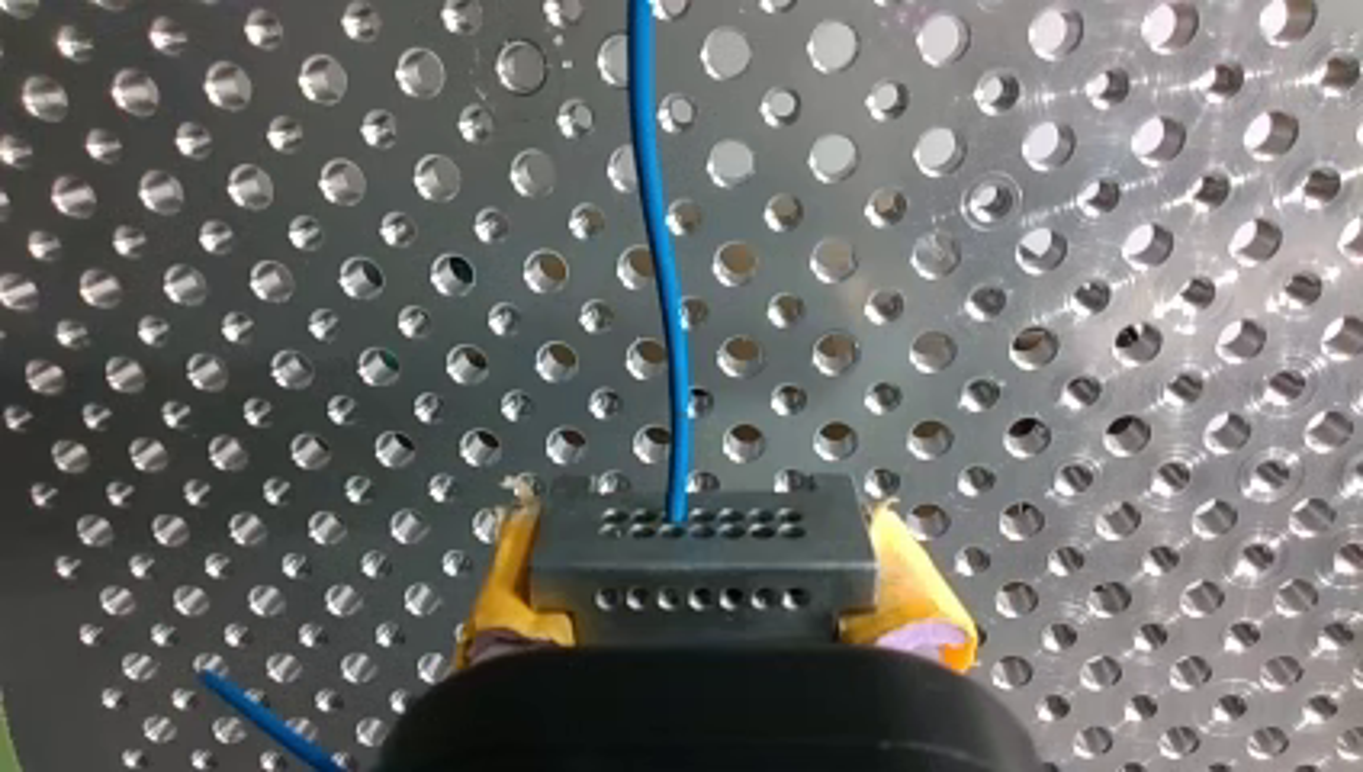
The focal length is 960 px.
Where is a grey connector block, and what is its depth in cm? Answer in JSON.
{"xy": [750, 574], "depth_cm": 12.3}
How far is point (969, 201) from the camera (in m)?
0.191
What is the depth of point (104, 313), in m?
0.216
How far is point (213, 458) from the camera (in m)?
0.229
